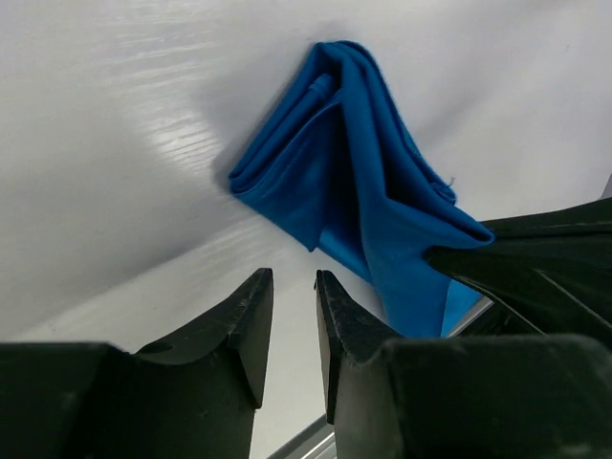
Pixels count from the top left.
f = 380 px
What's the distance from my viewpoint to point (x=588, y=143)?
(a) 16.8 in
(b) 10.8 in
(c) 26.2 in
(a)
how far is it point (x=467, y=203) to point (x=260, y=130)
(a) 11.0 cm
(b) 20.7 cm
(b)
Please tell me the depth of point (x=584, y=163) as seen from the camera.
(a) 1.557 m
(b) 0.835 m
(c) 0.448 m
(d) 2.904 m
(c)
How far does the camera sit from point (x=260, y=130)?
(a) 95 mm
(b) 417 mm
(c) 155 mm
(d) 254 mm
(c)
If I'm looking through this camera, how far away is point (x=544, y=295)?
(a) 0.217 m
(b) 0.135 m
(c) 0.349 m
(b)
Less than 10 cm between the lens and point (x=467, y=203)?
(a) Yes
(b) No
(b)
